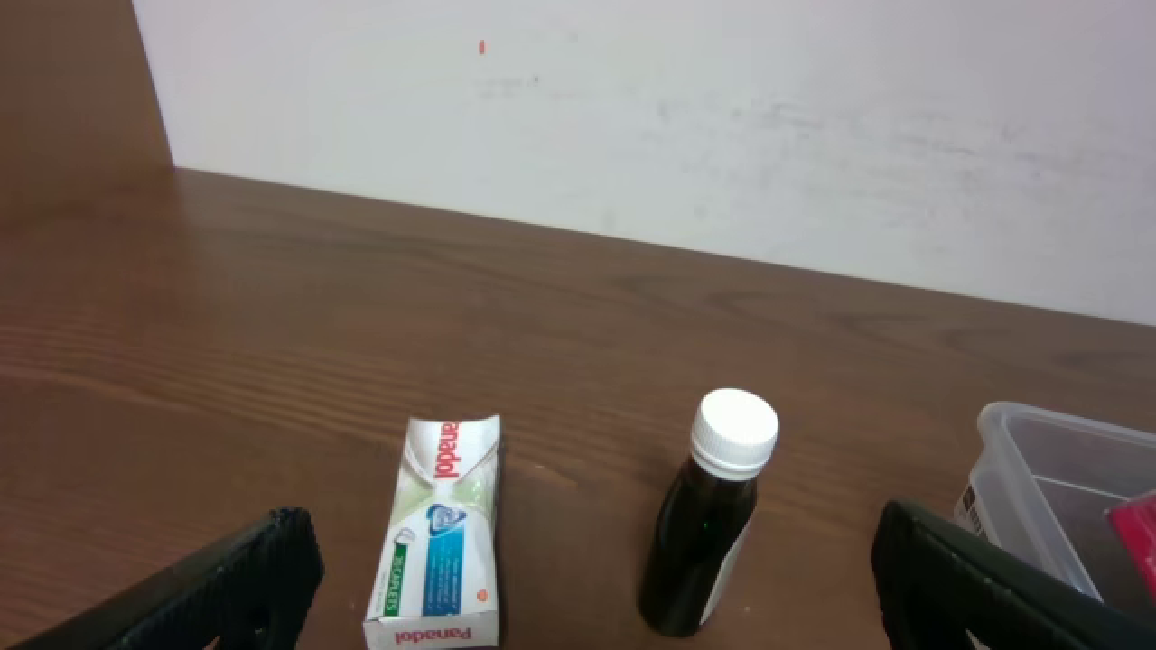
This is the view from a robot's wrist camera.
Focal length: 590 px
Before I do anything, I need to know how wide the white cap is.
2.8 cm
